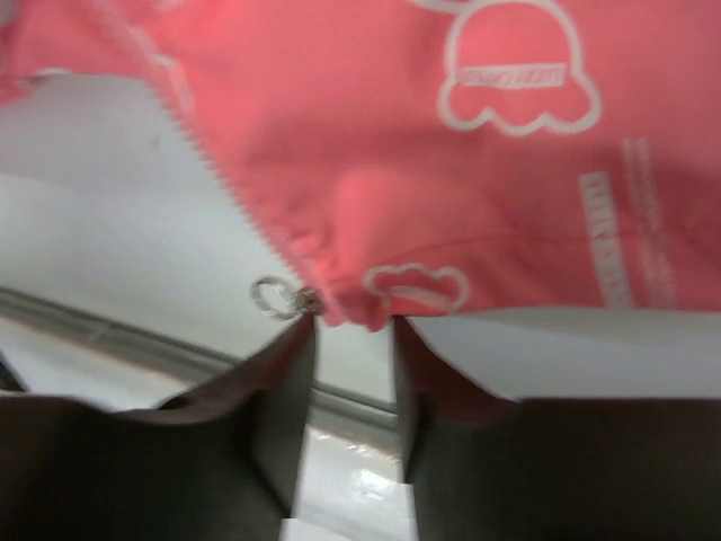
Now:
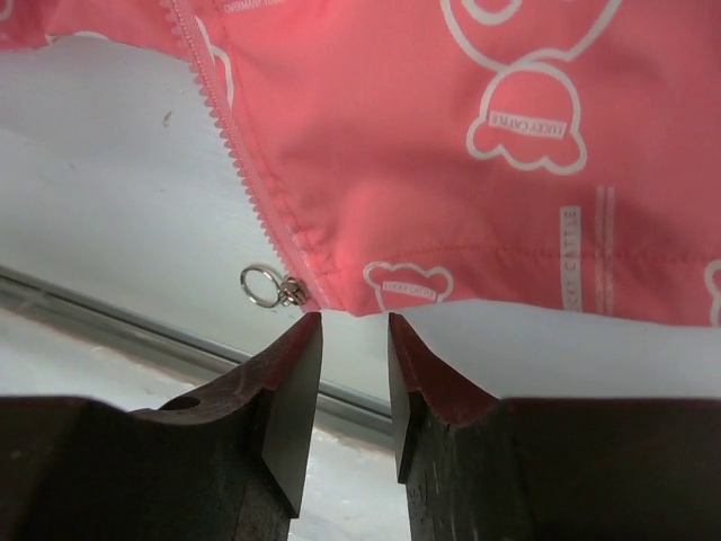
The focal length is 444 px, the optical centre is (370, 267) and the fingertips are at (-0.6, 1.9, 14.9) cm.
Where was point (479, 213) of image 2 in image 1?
[482, 197]
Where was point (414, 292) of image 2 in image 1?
[425, 299]
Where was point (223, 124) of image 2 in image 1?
[191, 136]
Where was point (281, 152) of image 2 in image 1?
[249, 156]
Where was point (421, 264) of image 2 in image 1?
[429, 264]
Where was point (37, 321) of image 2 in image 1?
[103, 352]
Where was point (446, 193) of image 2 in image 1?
[439, 177]
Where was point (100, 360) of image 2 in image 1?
[157, 384]
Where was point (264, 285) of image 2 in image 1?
[278, 298]
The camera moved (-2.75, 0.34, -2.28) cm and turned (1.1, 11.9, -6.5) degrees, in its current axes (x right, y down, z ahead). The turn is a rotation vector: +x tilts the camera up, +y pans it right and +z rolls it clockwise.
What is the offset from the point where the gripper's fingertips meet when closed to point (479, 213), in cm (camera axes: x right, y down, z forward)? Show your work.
In image 1: (482, 197)
Lens distortion: small
Corrected for the turn = (482, 197) rotated by (-1.1, -11.9, 6.5) degrees = (394, 215)
Parallax in x = 394 − 479 = -85 px
Pixels from centre = 394 − 370 = 24 px
Depth = (focal length × move right − pixels from centre × move ahead) ÷ parallax = (444 × (-2.75) − 24 × (-2.28)) ÷ (-85) = (-1221 − (-54.72)) ÷ (-85) = -1166.28 ÷ (-85) = 13.7 cm
Right of the camera = (x − centre x) × depth ÷ focal length = (479 − 370) × 13.7 ÷ 444 = 3.4 cm
Down from the camera = (y − centre y) × depth ÷ focal length = (213 − 267) × 13.7 ÷ 444 = -1.7 cm
Offset = (right, down, depth) − fingertips = (3.4, -1.7, 13.7) − (-0.6, 1.9, 14.9) = (4.0, -3.6, -1.2) cm
If I closed now, would that point be between the fingertips? no
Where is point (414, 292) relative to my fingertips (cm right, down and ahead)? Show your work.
In image 1: (425, 299)
Lens distortion: small
Corrected for the turn = (425, 299) rotated by (-1.1, -11.9, 6.5) degrees = (328, 308)
Parallax in x = 328 − 414 = -86 px
Pixels from centre = 328 − 370 = -42 px
Depth = (focal length × move right − pixels from centre × move ahead) ÷ parallax = (444 × (-2.75) − (-42) × (-2.28)) ÷ (-86) = (-1221 − 95.76) ÷ (-86) = -1316.76 ÷ (-86) = 15.3 cm
Right of the camera = (x − centre x) × depth ÷ focal length = (414 − 370) × 15.3 ÷ 444 = 1.5 cm
Down from the camera = (y − centre y) × depth ÷ focal length = (292 − 267) × 15.3 ÷ 444 = 0.9 cm
Offset = (right, down, depth) − fingertips = (1.5, 0.9, 15.3) − (-0.6, 1.9, 14.9) = (2.1, -1.0, 0.4) cm
If I closed now, would that point be between the fingertips? maybe
